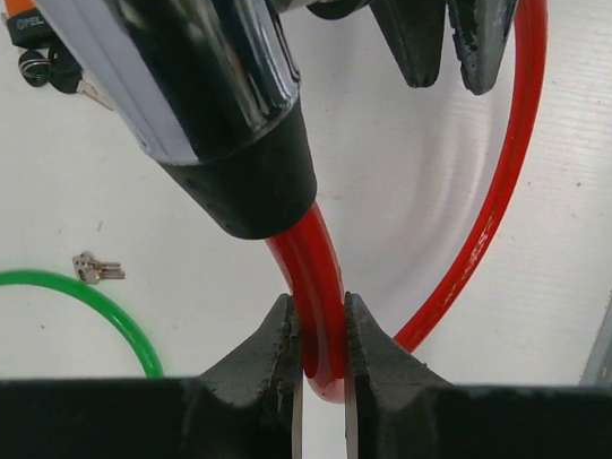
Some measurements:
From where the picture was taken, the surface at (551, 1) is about 24.9 centimeters away.
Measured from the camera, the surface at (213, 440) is 4.2 centimeters away.
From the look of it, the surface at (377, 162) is 29.4 centimeters from the camera.
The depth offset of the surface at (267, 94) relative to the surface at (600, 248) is -21.2 centimeters.
